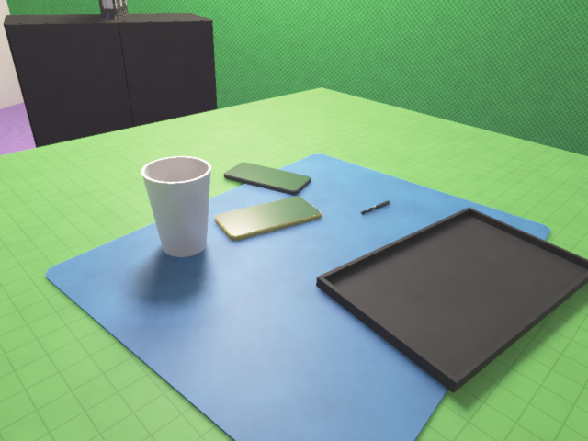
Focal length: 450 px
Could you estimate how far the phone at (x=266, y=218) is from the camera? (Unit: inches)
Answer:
25.6 inches
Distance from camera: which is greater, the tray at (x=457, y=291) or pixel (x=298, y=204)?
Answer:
pixel (x=298, y=204)
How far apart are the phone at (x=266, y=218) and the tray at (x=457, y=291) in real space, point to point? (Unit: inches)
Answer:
10.9 inches
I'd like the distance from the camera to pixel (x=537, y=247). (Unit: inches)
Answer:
24.2 inches
